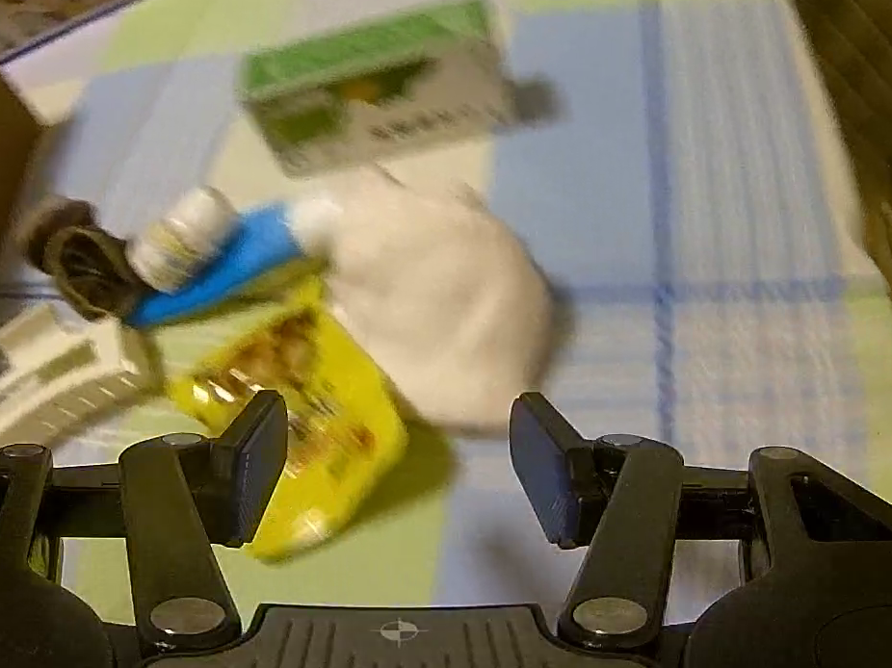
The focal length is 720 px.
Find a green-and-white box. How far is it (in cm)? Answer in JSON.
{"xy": [407, 80], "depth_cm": 30.4}
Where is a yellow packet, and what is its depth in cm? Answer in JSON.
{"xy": [343, 419], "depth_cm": 24.9}
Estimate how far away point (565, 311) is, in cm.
26.8
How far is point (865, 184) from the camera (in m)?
0.592
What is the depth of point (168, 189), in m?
0.371
